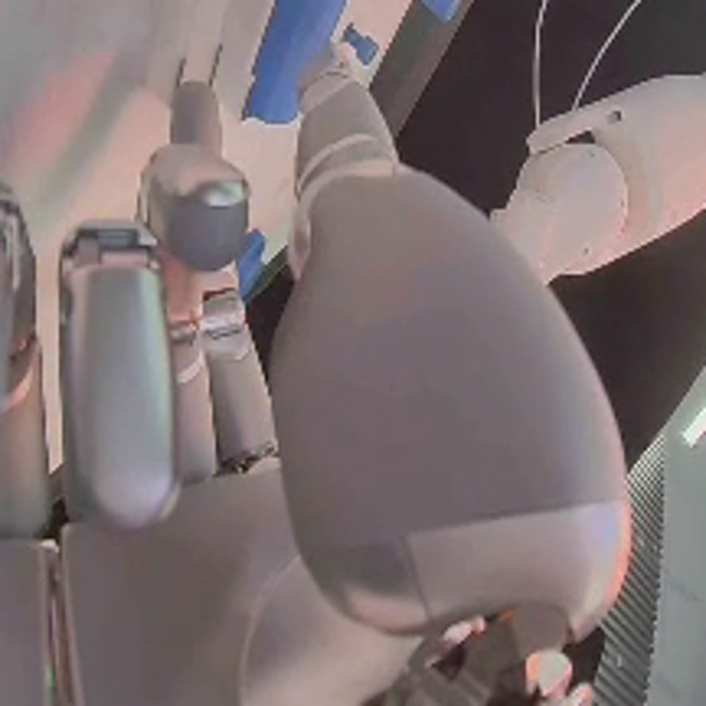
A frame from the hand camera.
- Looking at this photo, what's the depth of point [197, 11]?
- Somewhere near 11.8 cm.
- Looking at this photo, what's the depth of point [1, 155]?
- Somewhere near 8.8 cm.
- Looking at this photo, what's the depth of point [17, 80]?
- Somewhere near 7.8 cm.
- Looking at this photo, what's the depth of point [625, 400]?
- Somewhere near 105.4 cm.
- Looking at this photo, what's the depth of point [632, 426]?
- Somewhere near 108.5 cm.
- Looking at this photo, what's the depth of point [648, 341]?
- Somewhere near 96.4 cm.
